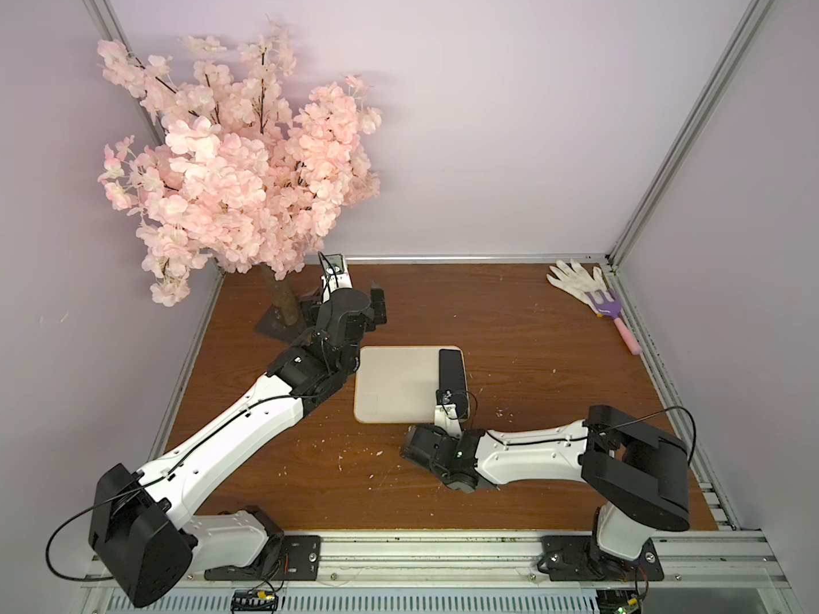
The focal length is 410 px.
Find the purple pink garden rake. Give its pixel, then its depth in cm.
(611, 307), 111.1 cm
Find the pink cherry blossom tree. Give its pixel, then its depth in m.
(237, 159), 0.558 m
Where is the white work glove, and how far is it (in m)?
(572, 280), 1.179 m
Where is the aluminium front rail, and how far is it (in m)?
(351, 557), 0.767 m
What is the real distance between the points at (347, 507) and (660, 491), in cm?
56.2
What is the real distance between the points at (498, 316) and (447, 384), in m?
0.259
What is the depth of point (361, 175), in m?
0.900
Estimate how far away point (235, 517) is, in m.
0.622
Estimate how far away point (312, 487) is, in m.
0.840
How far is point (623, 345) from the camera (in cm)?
104.0
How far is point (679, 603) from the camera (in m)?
0.709
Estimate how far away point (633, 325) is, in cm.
111.3
